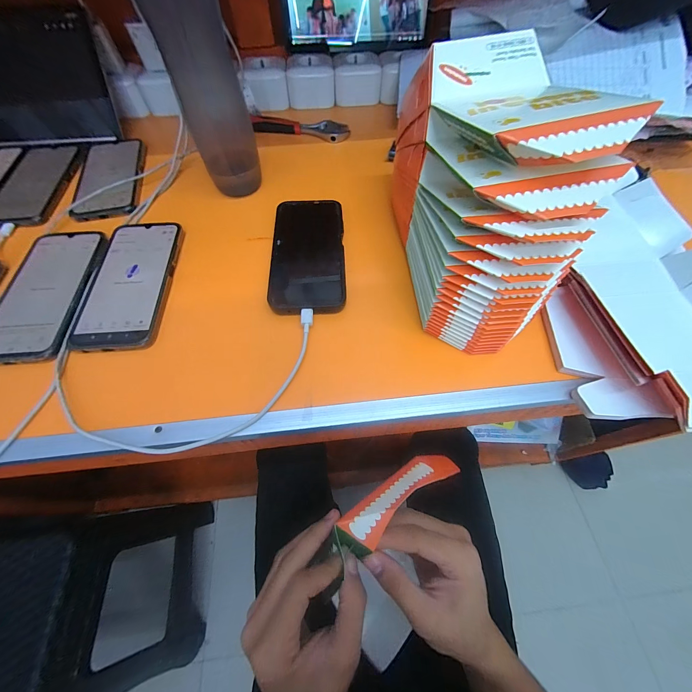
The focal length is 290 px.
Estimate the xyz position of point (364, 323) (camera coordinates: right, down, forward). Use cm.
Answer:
(1.9, -2.4, 30.7)

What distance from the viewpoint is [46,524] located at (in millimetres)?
701

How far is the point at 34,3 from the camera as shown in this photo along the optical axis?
409mm

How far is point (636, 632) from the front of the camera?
2.675 feet

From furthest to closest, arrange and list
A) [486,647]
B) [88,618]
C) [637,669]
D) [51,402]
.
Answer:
1. [637,669]
2. [88,618]
3. [51,402]
4. [486,647]

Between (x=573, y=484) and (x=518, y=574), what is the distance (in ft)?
1.184

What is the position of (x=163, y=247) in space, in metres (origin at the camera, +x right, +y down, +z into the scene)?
(-0.209, -0.113, 0.333)

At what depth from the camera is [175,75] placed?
28.8cm

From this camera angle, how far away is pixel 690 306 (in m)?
0.293

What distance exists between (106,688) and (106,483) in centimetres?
41.7

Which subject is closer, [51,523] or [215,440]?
[215,440]

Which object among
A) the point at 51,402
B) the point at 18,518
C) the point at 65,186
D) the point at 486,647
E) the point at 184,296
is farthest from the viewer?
the point at 18,518

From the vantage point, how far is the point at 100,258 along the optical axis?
0.333m

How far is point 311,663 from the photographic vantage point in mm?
190

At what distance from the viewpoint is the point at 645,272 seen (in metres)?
0.332

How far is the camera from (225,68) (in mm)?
293

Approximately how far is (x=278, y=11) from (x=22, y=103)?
0.427m

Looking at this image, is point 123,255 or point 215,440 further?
point 123,255

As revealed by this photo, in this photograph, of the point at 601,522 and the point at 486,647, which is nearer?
the point at 486,647

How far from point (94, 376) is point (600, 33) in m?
0.740

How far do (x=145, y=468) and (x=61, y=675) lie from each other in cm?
46.3

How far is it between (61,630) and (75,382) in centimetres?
48.2

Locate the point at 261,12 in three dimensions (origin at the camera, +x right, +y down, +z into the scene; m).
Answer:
(-0.136, -0.538, 0.470)
